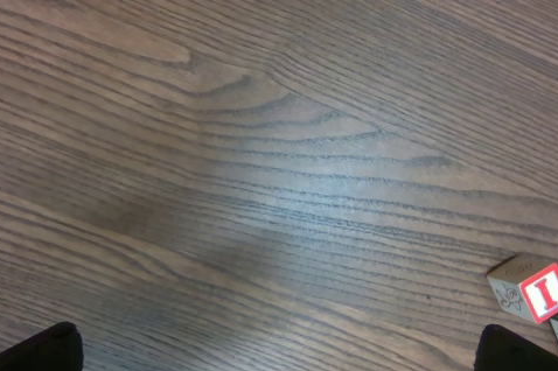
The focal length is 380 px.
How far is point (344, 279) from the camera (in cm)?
25.3
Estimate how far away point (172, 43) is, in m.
0.235
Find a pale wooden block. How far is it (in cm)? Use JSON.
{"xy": [527, 280], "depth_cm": 23.5}
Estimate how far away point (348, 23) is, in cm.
24.9
